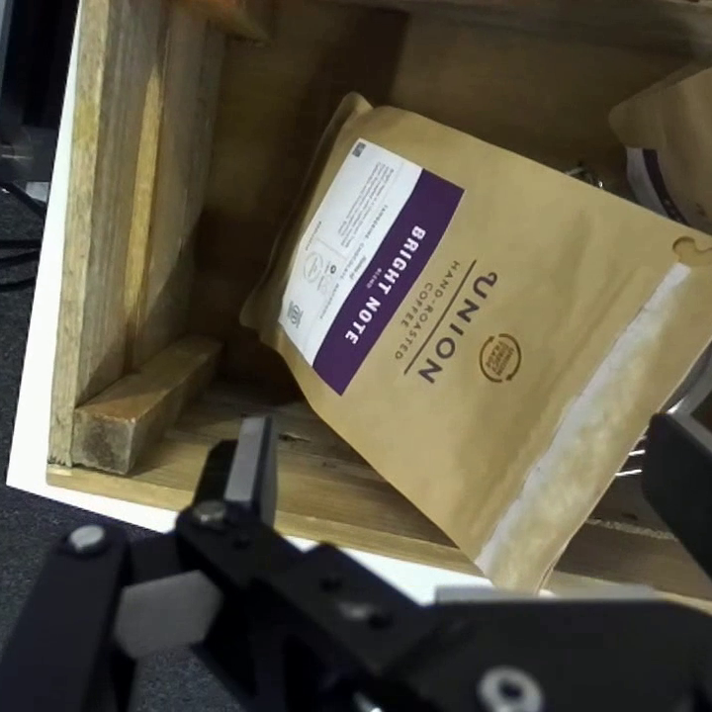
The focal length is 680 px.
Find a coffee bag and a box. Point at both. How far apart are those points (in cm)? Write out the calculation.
Coffee bag: at (522, 288), depth ≈ 23.4 cm
Box: at (92, 218), depth ≈ 23.3 cm
Gap in the image plane ≈ 15.0 cm
Depth gap = 23.4 − 23.3 = 0.1 cm
Total distance = √(gap in the image plane² + depth gap²) = √(15.0² + 0.1²) = 15.0 cm
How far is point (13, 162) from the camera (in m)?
0.420
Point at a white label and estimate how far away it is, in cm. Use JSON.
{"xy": [349, 237], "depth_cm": 28.9}
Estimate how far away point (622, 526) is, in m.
0.285
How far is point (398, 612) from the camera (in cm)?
8.5
